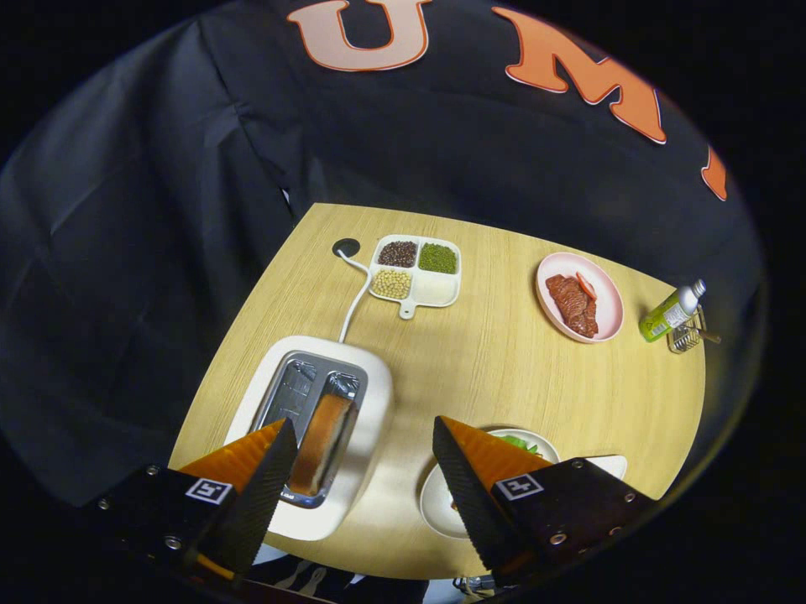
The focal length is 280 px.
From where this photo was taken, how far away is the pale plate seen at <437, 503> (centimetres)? It's about 26.3 cm away.
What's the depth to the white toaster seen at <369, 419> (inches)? The camera is 8.2 in from the white toaster seen at <369, 419>.
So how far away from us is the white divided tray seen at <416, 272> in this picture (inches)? That's 18.5 in.
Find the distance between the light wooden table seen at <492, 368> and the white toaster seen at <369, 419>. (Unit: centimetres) Roughly 25.3 cm.
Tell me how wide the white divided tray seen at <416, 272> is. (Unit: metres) About 0.163 m, judging by the image.
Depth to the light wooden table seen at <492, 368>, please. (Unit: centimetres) Around 37.7 cm.
